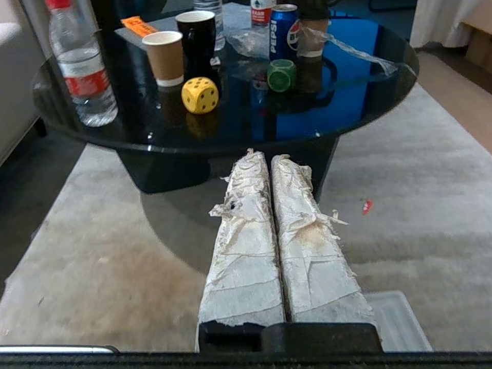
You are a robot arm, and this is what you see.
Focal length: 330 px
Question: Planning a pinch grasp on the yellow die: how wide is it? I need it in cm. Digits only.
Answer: 6.7

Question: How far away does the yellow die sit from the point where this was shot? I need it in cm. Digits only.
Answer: 58.2

